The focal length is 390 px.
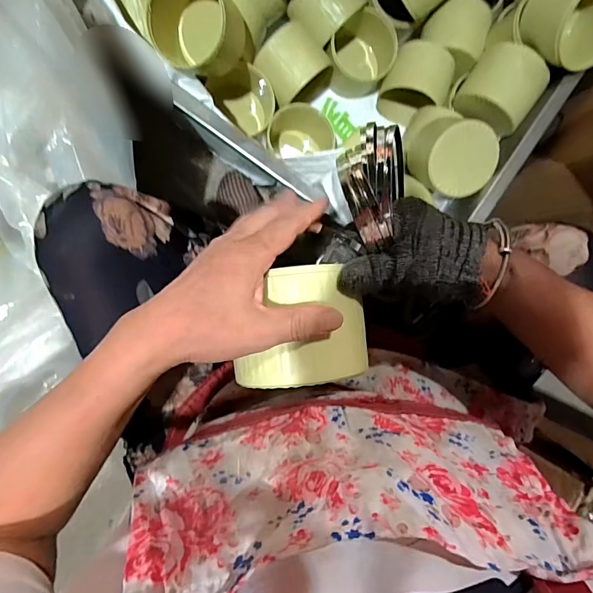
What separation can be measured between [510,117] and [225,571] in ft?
2.154

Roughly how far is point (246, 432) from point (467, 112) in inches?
23.92

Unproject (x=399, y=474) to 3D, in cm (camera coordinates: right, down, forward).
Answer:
(4.9, 8.5, 18.8)

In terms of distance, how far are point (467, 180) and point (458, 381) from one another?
32.5 centimetres

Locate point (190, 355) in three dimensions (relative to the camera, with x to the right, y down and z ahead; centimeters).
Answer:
(-6.4, 3.6, 23.9)

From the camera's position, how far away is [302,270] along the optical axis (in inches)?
10.69

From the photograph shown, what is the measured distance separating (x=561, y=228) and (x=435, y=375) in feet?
0.610

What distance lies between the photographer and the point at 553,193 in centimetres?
59.8

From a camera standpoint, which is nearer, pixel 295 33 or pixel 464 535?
pixel 464 535

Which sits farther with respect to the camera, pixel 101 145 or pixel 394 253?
pixel 101 145

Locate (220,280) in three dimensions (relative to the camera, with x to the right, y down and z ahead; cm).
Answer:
(-4.7, -0.9, 24.1)

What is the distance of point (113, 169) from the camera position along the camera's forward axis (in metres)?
0.454

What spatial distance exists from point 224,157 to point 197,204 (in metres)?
0.102

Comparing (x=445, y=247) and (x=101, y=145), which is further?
(x=101, y=145)

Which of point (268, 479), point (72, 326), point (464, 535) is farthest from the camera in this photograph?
point (72, 326)

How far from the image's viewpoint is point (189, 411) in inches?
15.57

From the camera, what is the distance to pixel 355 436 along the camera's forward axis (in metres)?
0.233

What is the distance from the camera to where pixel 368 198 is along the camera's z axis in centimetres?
26.4

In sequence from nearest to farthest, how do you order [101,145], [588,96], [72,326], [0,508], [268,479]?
[268,479]
[0,508]
[72,326]
[101,145]
[588,96]

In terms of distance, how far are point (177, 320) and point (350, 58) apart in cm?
68.4

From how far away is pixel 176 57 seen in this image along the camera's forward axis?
58.5 centimetres

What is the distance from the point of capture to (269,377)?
26.9cm

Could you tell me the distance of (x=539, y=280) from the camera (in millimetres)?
271
